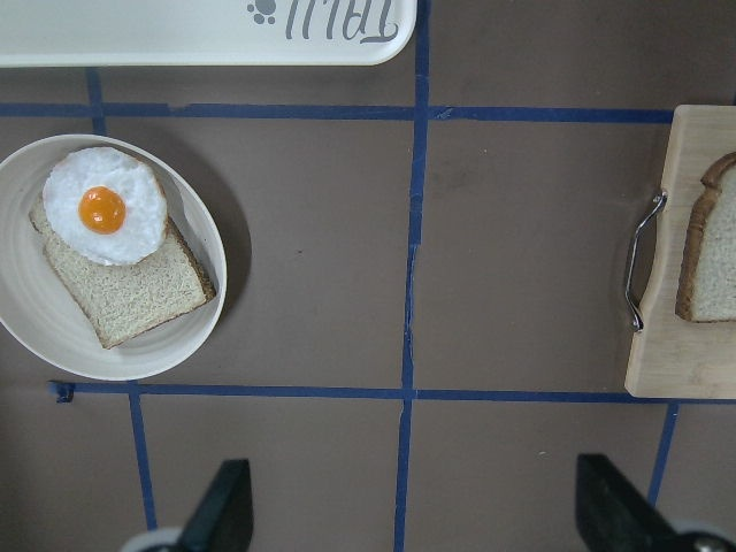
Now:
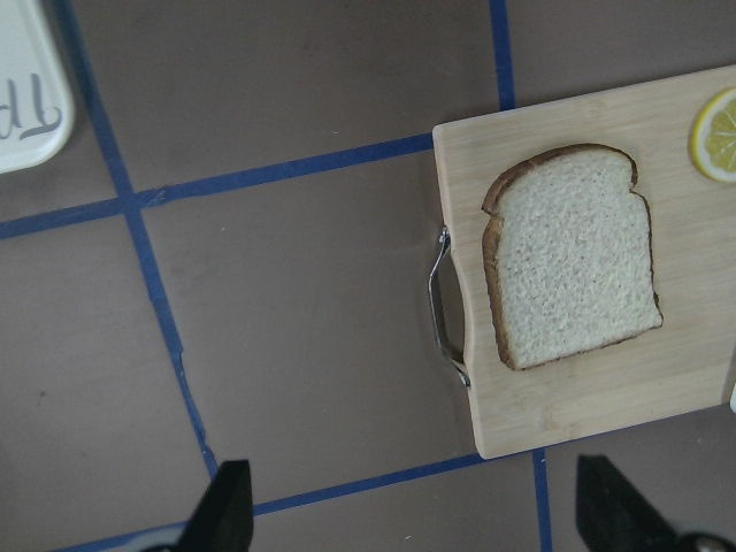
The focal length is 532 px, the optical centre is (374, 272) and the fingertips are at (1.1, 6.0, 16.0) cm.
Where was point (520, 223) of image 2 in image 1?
[732, 197]
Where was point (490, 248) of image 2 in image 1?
[701, 213]
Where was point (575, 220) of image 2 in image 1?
out of view
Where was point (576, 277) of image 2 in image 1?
out of view
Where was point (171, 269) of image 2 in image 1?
[434, 174]
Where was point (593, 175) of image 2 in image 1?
out of view
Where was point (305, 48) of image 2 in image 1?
[597, 19]
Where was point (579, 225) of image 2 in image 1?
out of view
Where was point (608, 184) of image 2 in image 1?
out of view
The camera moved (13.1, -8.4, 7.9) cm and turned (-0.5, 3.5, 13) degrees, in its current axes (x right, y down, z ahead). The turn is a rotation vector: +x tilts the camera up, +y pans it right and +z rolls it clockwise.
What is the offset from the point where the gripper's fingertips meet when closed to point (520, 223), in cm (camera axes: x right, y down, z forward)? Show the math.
Same point in image 1: (732, 197)
Lens distortion: small
Corrected for the turn = (732, 197) rotated by (0.5, -3.5, -13) degrees = (662, 123)
Shift in x = 662 − 520 = 142 px
Pixels from centre = 662 − 374 = 288 px
Depth = (focal length × move right − pixels from centre × move ahead) / shift = (532 × 13.1 − 288 × 7.9) / 142 = (6969.2 − 2275.2) / 142 = 4694 / 142 = 33.1 cm
Right of the camera = (x − centre x) × depth / focal length = (520 − 374) × 33.1 / 532 = 9.1 cm
Down from the camera = (y − centre y) × depth / focal length = (223 − 272) × 33.1 / 532 = -3.0 cm
From the fingertips = (right, down, depth) − fingertips = (9.1, -3.0, 33.1) − (1.1, 6.0, 16.0) = (8.0, -9.0, 17.1) cm
Between the fingers? no
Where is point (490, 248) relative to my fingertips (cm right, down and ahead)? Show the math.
Same point in image 1: (701, 213)
Lens distortion: small
Corrected for the turn = (701, 213) rotated by (0.5, -3.5, -13) degrees = (637, 144)
Shift in x = 637 − 490 = 147 px
Pixels from centre = 637 − 374 = 263 px
Depth = (focal length × move right − pixels from centre × move ahead) / shift = (532 × 13.1 − 263 × 7.9) / 147 = (6969.2 − 2077.7) / 147 = 4891.5 / 147 = 33.3 cm
Right of the camera = (x − centre x) × depth / focal length = (490 − 374) × 33.3 / 532 = 7.3 cm
Down from the camera = (y − centre y) × depth / focal length = (248 − 272) × 33.3 / 532 = -1.5 cm
From the fingertips = (right, down, depth) − fingertips = (7.3, -1.5, 33.3) − (1.1, 6.0, 16.0) = (6.2, -7.5, 17.3) cm
Between the fingers? no
